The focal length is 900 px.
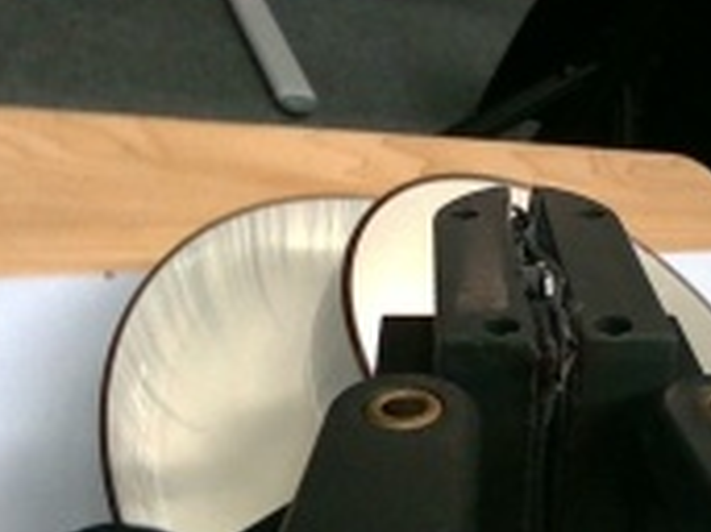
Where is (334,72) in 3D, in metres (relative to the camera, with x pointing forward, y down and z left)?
(1.720, -0.371, 0.037)

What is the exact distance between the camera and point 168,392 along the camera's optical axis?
21.1cm

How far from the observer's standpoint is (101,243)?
290 millimetres

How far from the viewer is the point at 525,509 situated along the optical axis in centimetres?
8.3

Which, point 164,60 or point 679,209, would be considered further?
point 164,60

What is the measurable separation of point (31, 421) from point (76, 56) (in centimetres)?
131.3

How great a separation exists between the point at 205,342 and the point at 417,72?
1697mm

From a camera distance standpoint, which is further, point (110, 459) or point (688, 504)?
point (110, 459)

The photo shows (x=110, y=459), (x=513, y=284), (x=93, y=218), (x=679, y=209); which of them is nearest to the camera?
(x=513, y=284)

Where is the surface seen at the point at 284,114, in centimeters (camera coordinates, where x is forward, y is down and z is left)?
(153.6, -25.9, 11.7)

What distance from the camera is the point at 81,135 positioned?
0.324m

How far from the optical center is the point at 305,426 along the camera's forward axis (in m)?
0.231

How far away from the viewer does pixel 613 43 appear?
138.2 cm

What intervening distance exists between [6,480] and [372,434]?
0.155 metres

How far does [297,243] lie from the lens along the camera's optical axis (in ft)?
0.843

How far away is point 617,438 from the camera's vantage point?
0.266 feet

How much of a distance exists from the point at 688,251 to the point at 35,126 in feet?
1.013
